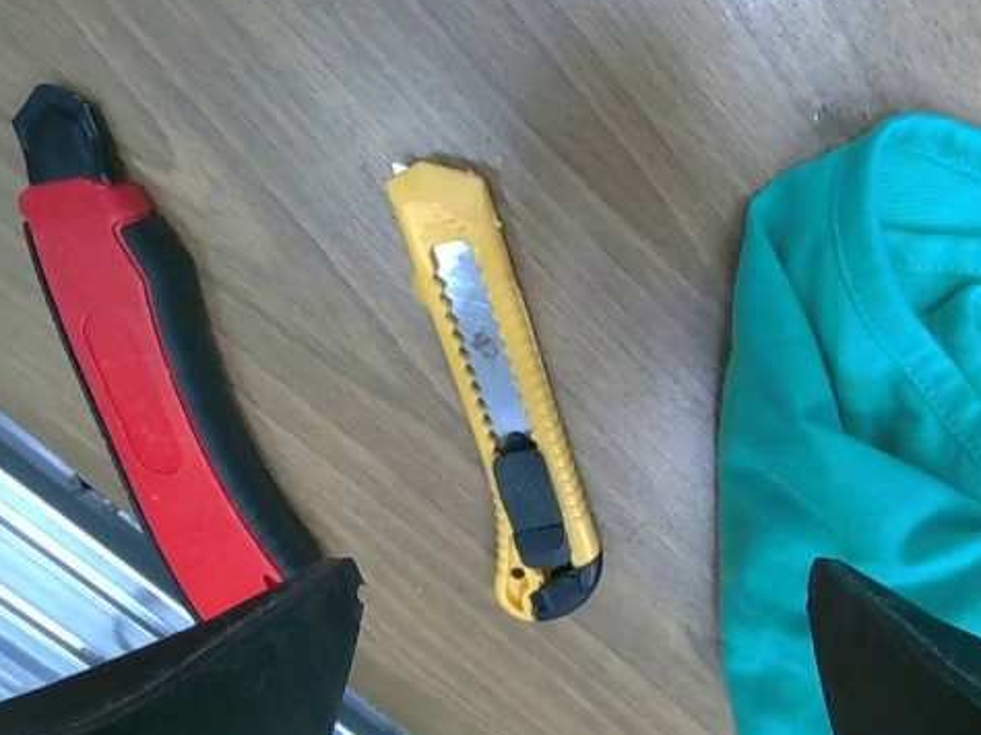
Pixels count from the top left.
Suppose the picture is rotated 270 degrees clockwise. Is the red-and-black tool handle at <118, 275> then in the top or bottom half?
Bottom
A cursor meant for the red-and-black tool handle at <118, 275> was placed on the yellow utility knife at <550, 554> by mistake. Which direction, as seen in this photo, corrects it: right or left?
Left
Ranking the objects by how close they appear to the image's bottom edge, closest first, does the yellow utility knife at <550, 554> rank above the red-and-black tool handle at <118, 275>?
Yes
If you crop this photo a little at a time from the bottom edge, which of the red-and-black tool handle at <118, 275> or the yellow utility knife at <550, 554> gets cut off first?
The yellow utility knife
